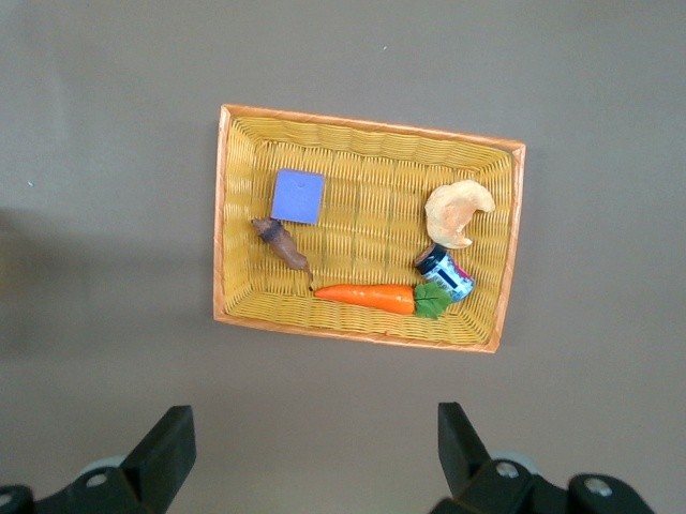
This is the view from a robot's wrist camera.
Which way does the pale croissant toy travel if it's shoved outward, away from the photo's middle, right or left? Answer: Right
If you swept your gaze across the photo from one side edge to the other, which edge, left or right, should you start from to reach the pale croissant toy as early as possible? Answer: Right
Scanning this photo from bottom to top, which of the pale croissant toy or the carrot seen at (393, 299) do you reach last? Answer: The pale croissant toy
